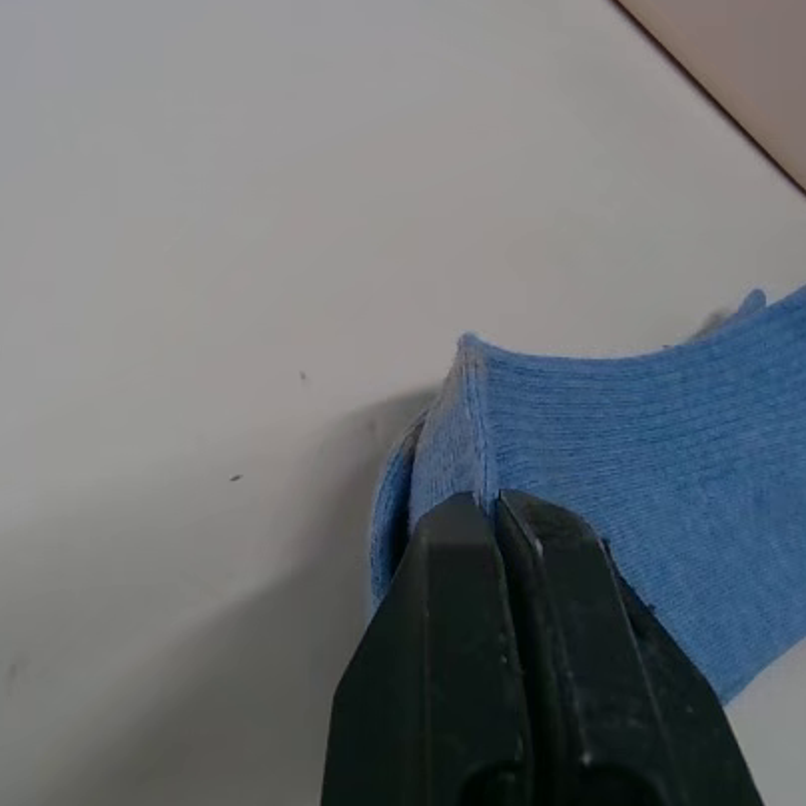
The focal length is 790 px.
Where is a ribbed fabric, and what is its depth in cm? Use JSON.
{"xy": [789, 471], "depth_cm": 18.5}
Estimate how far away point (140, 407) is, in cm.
13.7
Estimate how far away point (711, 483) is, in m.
0.17
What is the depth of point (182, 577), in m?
0.12
